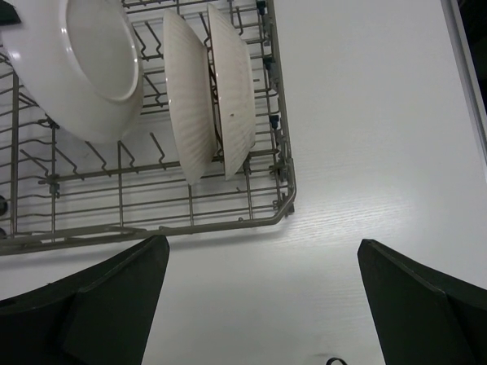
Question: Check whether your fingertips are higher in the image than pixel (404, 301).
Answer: Yes.

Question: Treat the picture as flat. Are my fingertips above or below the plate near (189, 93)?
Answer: The fingertips appear below the plate near (189, 93) in the picture.

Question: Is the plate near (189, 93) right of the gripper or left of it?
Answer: Hmm, left.

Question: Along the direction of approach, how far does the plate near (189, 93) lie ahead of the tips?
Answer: Roughly 8.1 inches.

